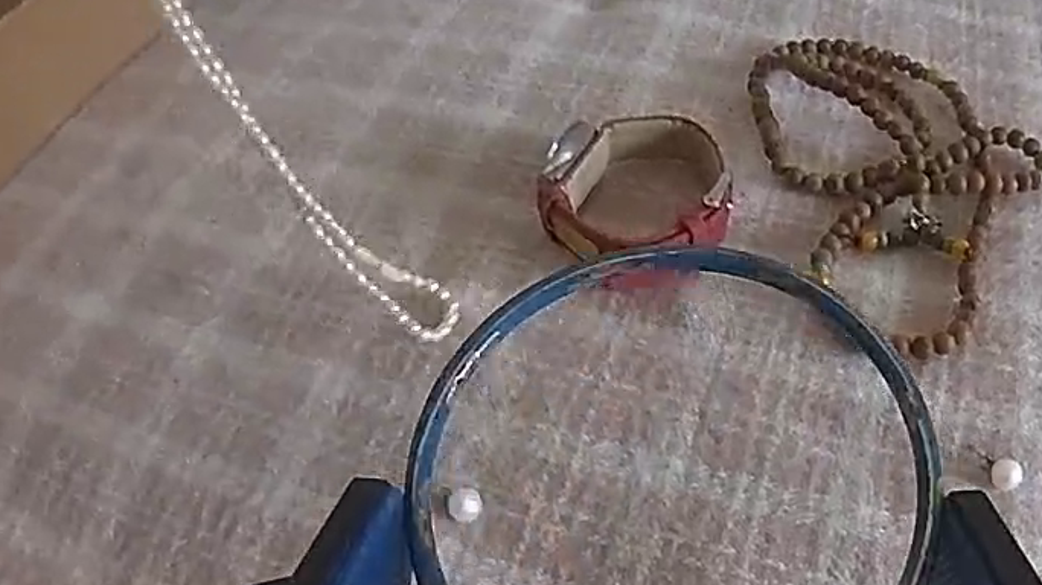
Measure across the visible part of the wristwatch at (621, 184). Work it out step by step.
True span ≈ 6.1 cm
Endpoints: (537, 196), (727, 171)
Span in pixels = √((727 − 537)² + (196 − 171)²) = 192 px
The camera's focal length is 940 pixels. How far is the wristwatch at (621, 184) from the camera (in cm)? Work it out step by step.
Distance from the camera = focal length × true span / span in pixels = 940 × 6.1 / 192 = 29.9 cm
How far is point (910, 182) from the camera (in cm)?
29.9
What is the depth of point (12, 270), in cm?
28.2
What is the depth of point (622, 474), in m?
0.236
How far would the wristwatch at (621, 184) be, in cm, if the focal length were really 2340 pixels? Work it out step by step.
Distance from the camera = focal length × true span / span in pixels = 2340 × 6.1 / 192 = 74.3 cm
